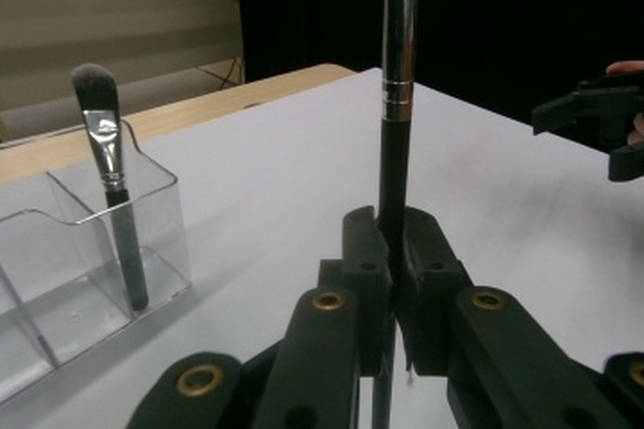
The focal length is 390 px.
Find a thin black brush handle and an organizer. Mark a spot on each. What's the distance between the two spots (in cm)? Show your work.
Thin black brush handle: pixel (124, 218), depth ≈ 19.2 cm
Organizer: pixel (49, 302), depth ≈ 18.2 cm
Difference across the image ≈ 4.9 cm
Depth difference = 19.2 - 18.2 = 1.0 cm
Distance = √(difference across the image² + depth difference²) = √(4.9² + 1.0²) = 5.0 cm
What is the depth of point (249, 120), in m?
0.461
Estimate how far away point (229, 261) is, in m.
0.284
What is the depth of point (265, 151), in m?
0.411
